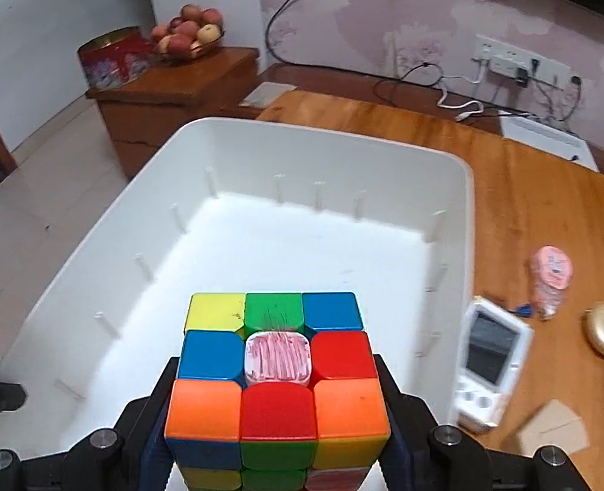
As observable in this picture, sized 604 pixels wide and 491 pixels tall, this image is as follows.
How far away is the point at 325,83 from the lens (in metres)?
1.225

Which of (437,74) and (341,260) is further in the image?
(437,74)

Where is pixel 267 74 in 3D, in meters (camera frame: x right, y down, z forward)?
(-0.121, -0.650, 1.306)

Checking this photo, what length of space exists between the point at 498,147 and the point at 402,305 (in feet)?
1.001

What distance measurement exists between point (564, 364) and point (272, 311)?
27.9 centimetres

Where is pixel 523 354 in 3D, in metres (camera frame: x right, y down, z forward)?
(0.164, 0.076, 0.231)

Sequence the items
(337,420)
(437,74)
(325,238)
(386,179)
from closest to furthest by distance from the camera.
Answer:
(337,420) → (386,179) → (325,238) → (437,74)

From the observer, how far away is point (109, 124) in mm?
1181

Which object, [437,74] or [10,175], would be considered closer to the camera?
[437,74]

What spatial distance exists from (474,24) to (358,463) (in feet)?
4.249

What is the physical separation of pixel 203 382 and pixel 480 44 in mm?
1309

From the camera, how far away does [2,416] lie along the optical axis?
0.157 m

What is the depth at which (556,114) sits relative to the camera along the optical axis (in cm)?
103.0

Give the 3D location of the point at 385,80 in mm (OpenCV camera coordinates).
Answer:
(306, -596, 1238)

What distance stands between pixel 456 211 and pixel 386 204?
2.91 inches

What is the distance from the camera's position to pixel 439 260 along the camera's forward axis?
29.6 cm

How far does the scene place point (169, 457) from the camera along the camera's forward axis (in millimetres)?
79

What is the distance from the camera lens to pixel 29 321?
0.184 m

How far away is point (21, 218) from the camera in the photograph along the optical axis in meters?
1.383

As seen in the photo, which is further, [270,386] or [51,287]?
[51,287]

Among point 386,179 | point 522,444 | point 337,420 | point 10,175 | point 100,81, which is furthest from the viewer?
point 10,175

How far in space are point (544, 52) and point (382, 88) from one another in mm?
596

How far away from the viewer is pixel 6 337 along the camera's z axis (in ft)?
3.190
